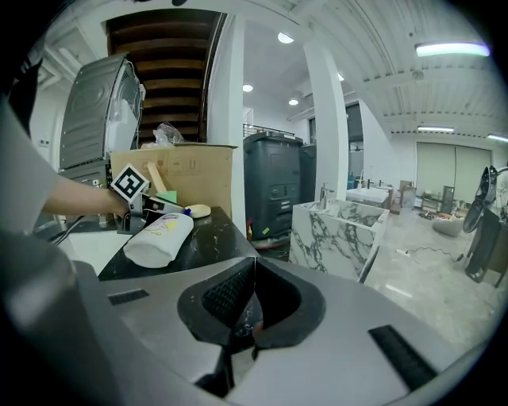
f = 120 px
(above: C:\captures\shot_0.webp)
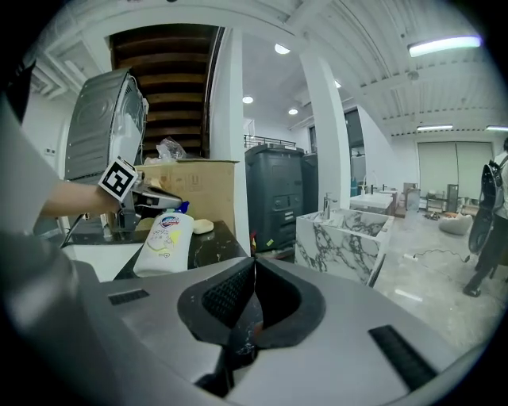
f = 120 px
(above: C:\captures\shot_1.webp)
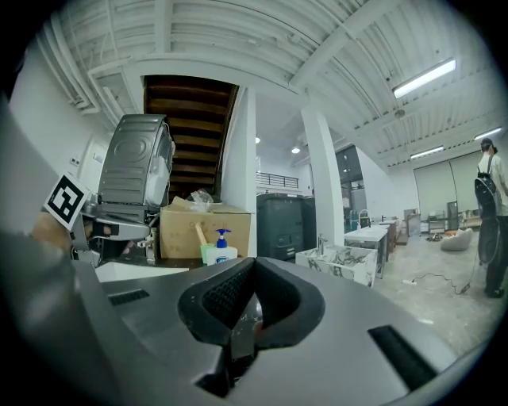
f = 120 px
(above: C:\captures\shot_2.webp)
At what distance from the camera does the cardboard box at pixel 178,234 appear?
Approx. 57.1 centimetres
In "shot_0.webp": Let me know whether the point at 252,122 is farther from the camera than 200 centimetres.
Yes
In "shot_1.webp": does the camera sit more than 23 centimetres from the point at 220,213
Yes
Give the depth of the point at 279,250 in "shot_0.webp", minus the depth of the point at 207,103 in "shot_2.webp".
-39.9 centimetres
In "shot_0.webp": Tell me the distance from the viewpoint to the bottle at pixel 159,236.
Approx. 15.9 centimetres
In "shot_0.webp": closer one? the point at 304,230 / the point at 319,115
The point at 304,230
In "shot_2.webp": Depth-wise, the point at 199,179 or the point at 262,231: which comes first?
The point at 262,231
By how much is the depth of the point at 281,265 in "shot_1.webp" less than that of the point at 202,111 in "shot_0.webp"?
151.6 centimetres
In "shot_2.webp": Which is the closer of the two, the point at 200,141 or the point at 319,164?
The point at 319,164
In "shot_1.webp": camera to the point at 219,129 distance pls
Approx. 104.0 centimetres
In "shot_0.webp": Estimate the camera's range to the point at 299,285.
Approx. 6.0 centimetres
